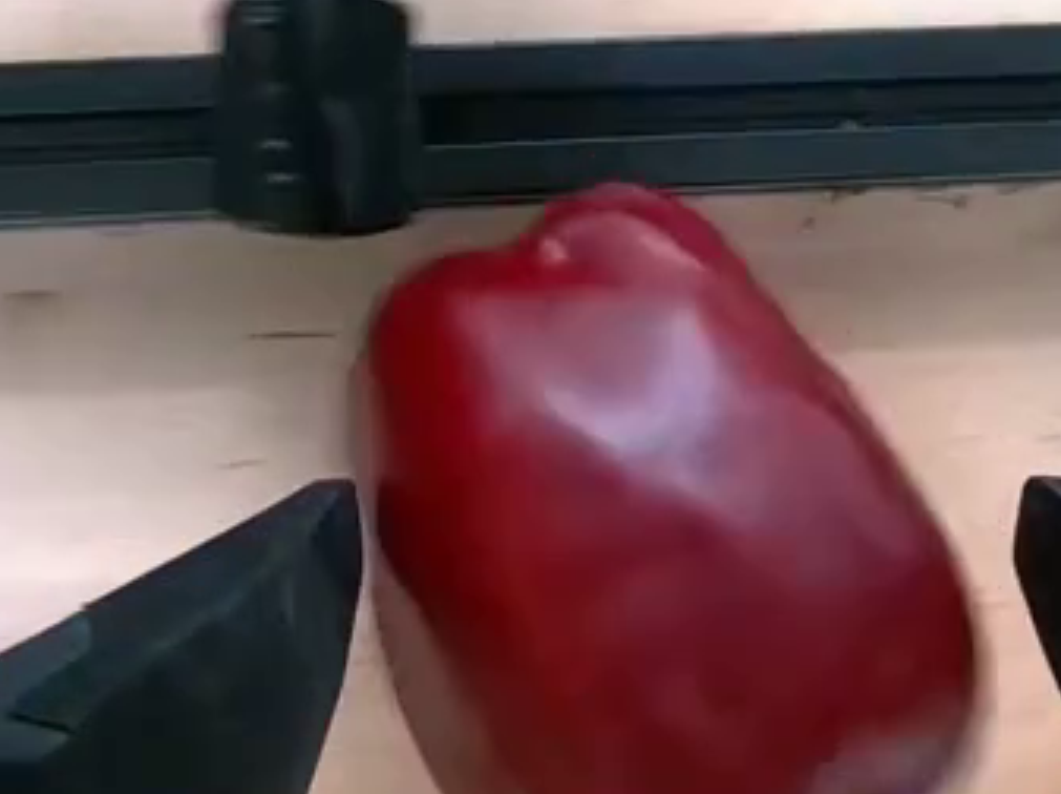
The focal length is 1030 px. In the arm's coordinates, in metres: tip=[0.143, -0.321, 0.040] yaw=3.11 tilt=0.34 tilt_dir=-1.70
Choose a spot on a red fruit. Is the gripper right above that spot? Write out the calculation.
Red fruit: pixel (659, 581)
Going straight down, the gripper lands at: (714, 524)
Error right in the image ≈ -0.007 m
Error up in the image ≈ -0.003 m
Image right, in the arm's axes = (cos(yaw), sin(yaw)) = (cos(3.11), sin(3.11)) = (-1.000, 0.032)
Image up, in the arm's axes = (-sin(yaw), cos(yaw)) = (-0.032, -1.000)
Move = error right × image right + error up × image up = -0.007 × (-1.000, 0.032) + (-0.003) × (-0.032, -1.000) = (0.007, 0.003) m
Target = tip + move = (0.143, -0.321) + (0.007, 0.003) = (0.150, -0.318) m
Distance to move = √(0.007² + 0.003²) = 0.008 m
Lined up (within 0.02 m)? 0.008 < 0.02, so yes
